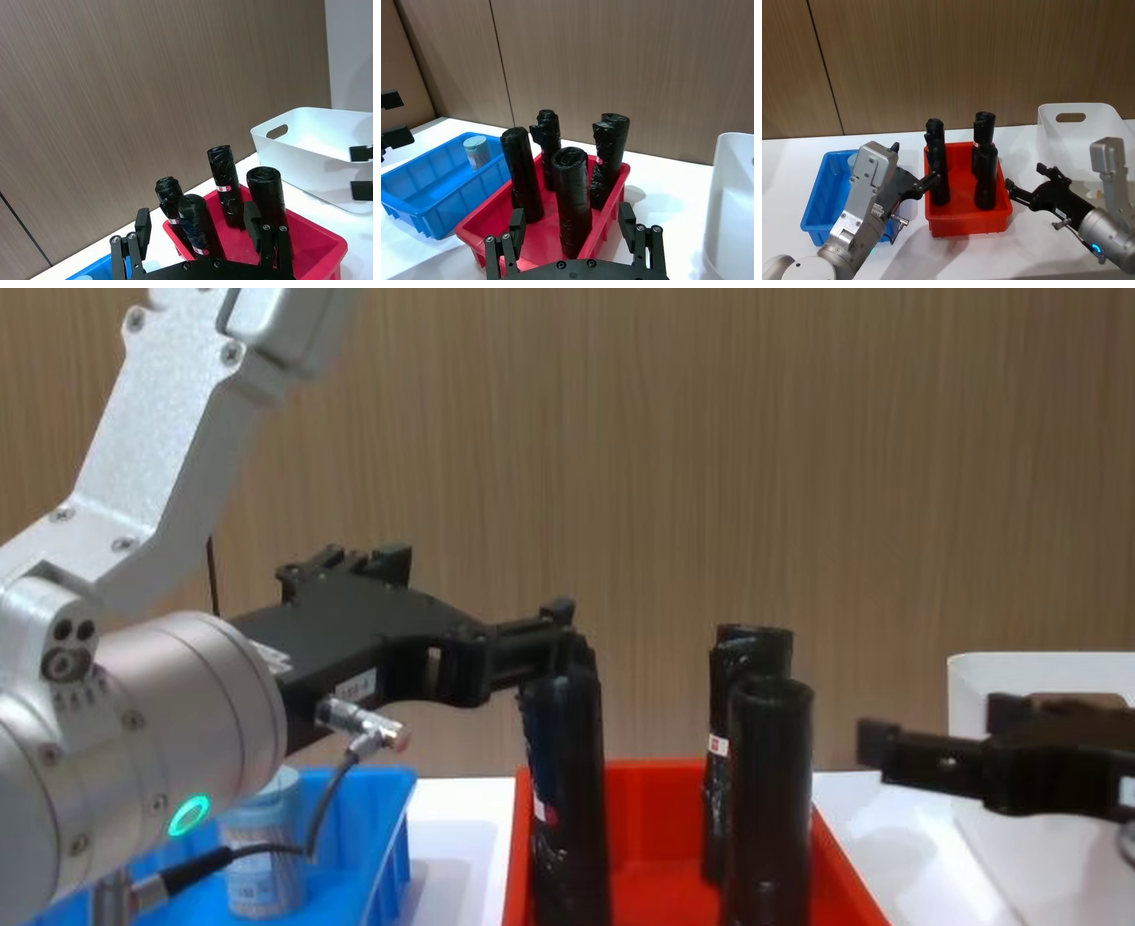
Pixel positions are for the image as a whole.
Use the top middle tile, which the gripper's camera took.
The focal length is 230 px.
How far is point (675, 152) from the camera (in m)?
0.528
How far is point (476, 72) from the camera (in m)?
0.718
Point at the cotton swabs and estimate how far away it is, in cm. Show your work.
Location: (477, 150)
Edges: (467, 155), (488, 149)
Apparent size = √((488 − 467)² + (155 − 149)²) = 22 px
Actual size ≈ 4.6 cm
Depth = focal length × actual size / apparent size = 230 × 4.6 / 22 = 48.1 cm
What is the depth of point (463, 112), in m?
0.839
